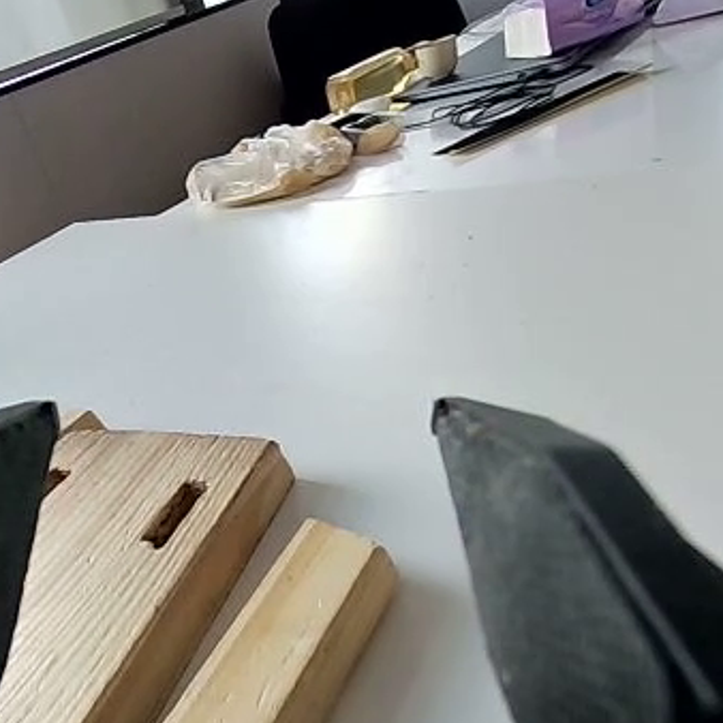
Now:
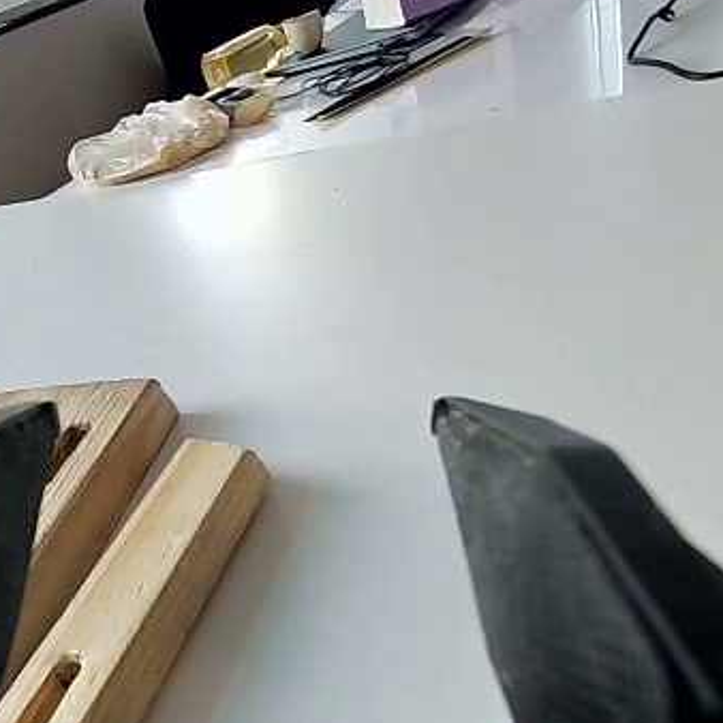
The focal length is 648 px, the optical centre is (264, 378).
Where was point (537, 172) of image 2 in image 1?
[712, 240]
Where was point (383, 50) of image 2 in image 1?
[524, 81]
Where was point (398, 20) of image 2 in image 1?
[544, 50]
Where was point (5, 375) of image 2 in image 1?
[118, 408]
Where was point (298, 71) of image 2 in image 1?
[427, 98]
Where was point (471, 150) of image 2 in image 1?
[628, 205]
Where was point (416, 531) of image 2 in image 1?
hidden
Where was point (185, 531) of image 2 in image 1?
[308, 637]
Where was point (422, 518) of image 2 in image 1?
hidden
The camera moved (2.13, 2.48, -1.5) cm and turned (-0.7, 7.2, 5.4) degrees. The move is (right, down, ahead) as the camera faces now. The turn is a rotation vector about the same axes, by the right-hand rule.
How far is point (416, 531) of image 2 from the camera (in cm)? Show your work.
Same point in image 1: hidden, so can't triangulate
Depth ≈ 20.6 cm
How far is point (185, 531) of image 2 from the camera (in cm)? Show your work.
Same point in image 1: (308, 637)
Lens distortion: small
With the camera's turn undone = (308, 637) rotated by (0.7, -7.2, -5.4) degrees = (250, 626)
Disparity in y = 626 − 531 = 95 px
Pixels from centre = 626 − 378 = 248 px
Depth = (focal length × move down − pixels from centre × move ahead) ÷ disparity = (648 × 2.48 − 248 × (-1.5)) ÷ 95 = (1607.04 − (-372)) ÷ 95 = 1979.04 ÷ 95 = 20.8 cm
